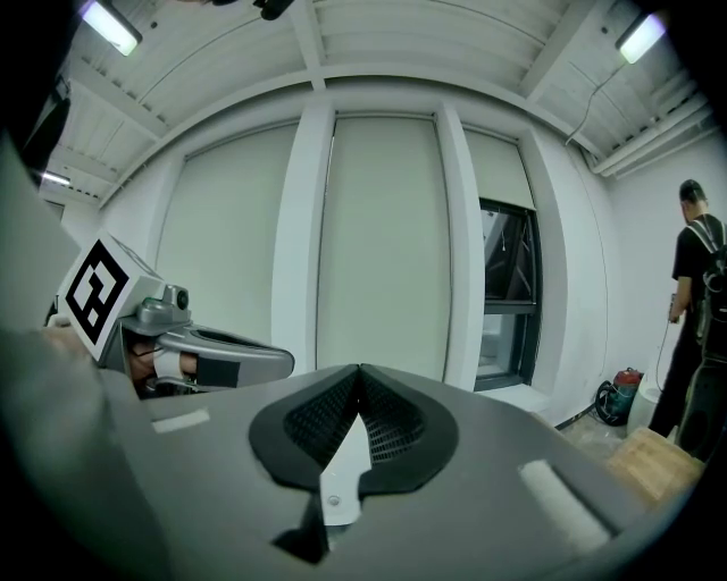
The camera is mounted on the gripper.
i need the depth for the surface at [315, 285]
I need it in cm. ~99.1 centimeters
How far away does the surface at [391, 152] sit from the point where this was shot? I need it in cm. ~103.8 centimeters
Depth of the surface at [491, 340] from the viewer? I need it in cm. ~124.8 centimeters
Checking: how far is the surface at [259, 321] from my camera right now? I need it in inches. ~39.8 inches
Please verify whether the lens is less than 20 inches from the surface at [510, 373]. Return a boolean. false
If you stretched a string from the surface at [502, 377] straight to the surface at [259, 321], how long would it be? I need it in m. ~1.949 meters
